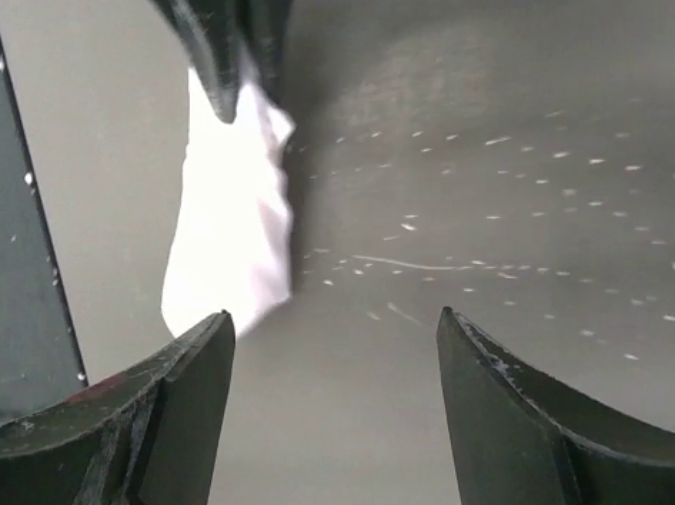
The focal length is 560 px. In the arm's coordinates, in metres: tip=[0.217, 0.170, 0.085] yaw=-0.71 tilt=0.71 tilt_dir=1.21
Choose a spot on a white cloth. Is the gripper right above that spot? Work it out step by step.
White cloth: pixel (230, 244)
Where the gripper would land: (393, 262)
Error right in the image: about -0.057 m
Error up in the image: about 0.008 m
Image right, in the arm's axes = (cos(yaw), sin(yaw)) = (cos(-0.71), sin(-0.71)) = (0.758, -0.652)
Image up, in the arm's axes = (-sin(yaw), cos(yaw)) = (0.652, 0.758)
Move = error right * image right + error up * image up = -0.057 * (0.758, -0.652) + 0.008 * (0.652, 0.758) = (-0.038, 0.043) m
New position = tip + move = (0.217, 0.170) + (-0.038, 0.043) = (0.179, 0.213) m
Length of the move = sqrt((-0.038)^2 + 0.043^2) = 0.057 m
Lined up (within 0.02 m)? 0.057 >= 0.02, so no
